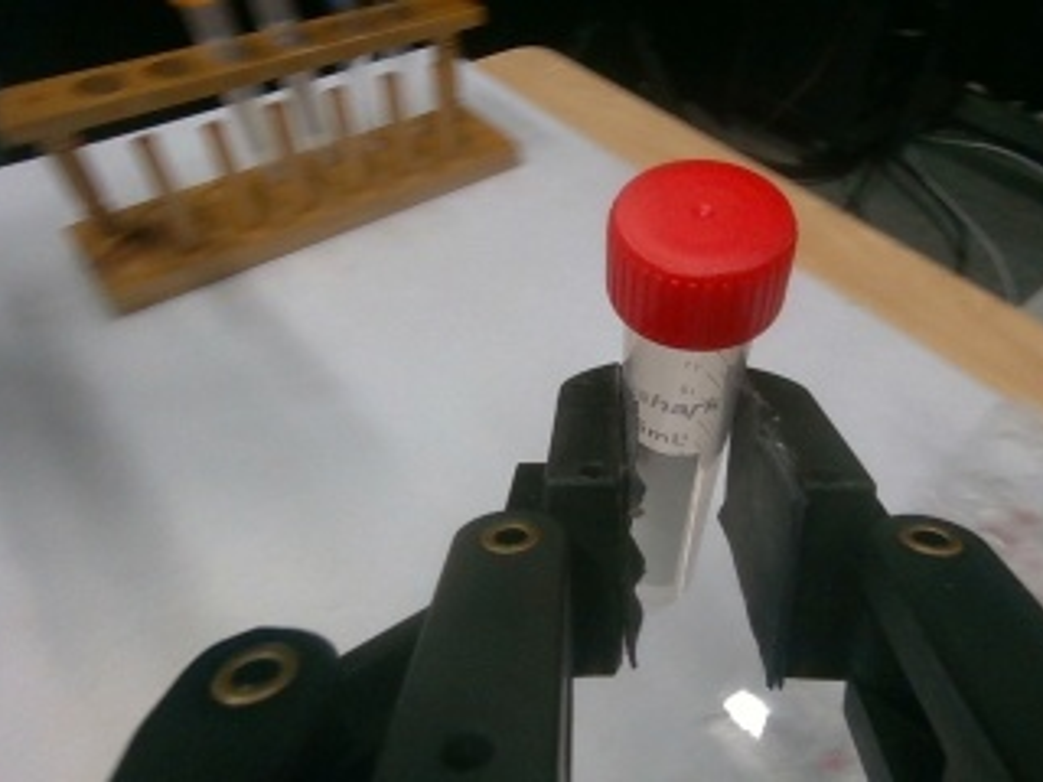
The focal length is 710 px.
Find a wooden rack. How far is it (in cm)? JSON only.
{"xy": [171, 242], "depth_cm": 35.9}
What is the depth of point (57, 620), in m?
0.24
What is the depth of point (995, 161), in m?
1.74
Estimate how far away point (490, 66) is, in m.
0.59
